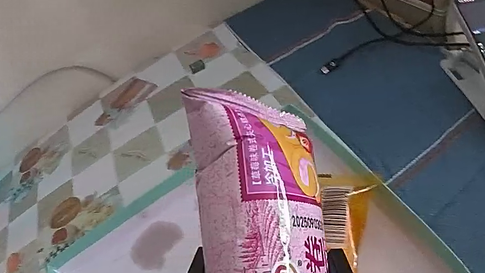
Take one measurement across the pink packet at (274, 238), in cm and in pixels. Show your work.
True span ~ 3.8 cm
Endpoints: (203, 244), (323, 234)
Span in the image = sqrt((323 - 203)**2 + (244 - 234)**2) = 120 px
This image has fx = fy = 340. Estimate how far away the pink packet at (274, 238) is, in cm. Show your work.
Depth = focal length * true span / span in the image = 340 * 3.8 / 120 = 10.8 cm
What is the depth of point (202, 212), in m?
0.102
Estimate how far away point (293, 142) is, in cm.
11.9
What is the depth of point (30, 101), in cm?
43.7
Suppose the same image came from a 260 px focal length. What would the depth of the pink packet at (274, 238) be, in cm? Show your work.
Depth = focal length * true span / span in the image = 260 * 3.8 / 120 = 8.2 cm
